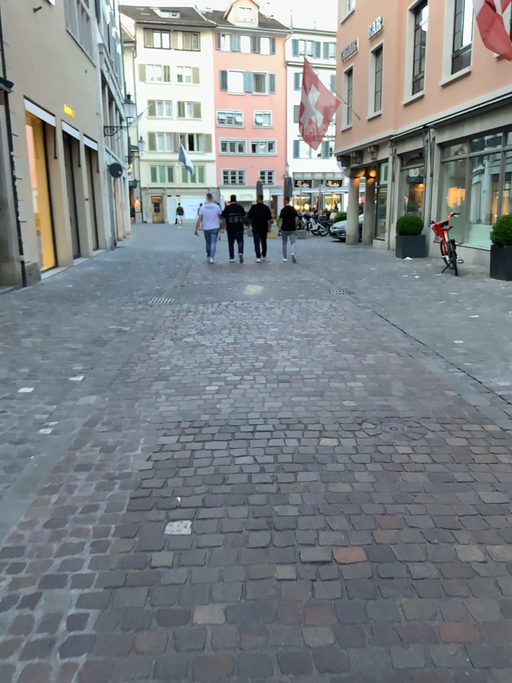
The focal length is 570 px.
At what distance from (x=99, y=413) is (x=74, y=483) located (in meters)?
1.02

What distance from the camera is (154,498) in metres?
2.62

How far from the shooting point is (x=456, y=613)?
5.99 feet

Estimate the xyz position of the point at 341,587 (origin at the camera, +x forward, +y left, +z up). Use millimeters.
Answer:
(1957, -296, -866)

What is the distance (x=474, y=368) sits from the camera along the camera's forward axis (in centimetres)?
470

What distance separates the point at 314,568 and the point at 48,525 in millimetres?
1154

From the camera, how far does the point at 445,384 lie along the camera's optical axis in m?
4.29

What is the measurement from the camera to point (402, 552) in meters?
2.16

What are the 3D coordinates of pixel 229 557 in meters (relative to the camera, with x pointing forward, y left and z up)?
(2.14, 0.10, -0.84)

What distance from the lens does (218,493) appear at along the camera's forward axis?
8.69ft

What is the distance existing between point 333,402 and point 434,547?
1.76 meters

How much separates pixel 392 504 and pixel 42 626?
1.47 meters

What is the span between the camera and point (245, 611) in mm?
1844

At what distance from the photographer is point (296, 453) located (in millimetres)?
3080

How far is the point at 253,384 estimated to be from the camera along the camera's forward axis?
14.3ft

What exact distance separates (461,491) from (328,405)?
1.33m

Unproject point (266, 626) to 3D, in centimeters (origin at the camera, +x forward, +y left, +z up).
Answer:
(177, -4, -91)

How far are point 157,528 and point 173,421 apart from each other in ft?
4.17
